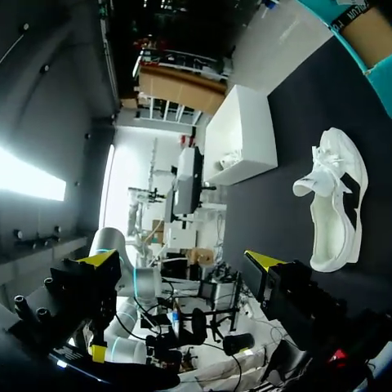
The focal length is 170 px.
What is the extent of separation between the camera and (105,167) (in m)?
4.297

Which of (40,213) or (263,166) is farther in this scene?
(40,213)

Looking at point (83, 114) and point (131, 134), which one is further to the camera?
point (131, 134)

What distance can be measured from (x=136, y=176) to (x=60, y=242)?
2.701m

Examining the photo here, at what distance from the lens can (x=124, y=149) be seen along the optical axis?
15.081 feet

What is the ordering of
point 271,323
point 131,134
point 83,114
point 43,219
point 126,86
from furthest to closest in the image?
point 131,134, point 126,86, point 83,114, point 43,219, point 271,323

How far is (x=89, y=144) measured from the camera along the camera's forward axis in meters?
4.208

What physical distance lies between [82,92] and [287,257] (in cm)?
479.8

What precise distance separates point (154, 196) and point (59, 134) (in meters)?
2.827

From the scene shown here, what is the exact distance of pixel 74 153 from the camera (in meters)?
3.502

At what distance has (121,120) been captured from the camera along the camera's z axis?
14.926 ft

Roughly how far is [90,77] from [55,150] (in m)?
1.851

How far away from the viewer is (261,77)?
175.8 centimetres

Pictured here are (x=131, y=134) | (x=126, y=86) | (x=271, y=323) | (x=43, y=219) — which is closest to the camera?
(x=271, y=323)

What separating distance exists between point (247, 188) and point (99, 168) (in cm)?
462.9

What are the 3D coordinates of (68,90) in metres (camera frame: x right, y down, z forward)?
(-2.609, -2.212, 2.339)

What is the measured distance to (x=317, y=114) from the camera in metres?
0.342

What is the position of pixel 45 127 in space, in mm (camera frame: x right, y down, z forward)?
(-2672, -1232, 2047)

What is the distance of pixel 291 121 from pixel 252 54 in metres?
2.496

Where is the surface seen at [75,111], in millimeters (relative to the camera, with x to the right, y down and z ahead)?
(-2799, -2001, 2977)

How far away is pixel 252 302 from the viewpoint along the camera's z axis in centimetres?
156.7

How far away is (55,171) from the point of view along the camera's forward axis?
275.8cm

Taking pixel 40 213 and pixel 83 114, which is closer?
pixel 40 213
